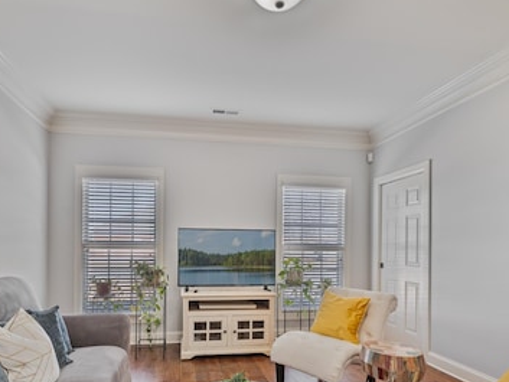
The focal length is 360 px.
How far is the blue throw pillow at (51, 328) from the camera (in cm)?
231.1
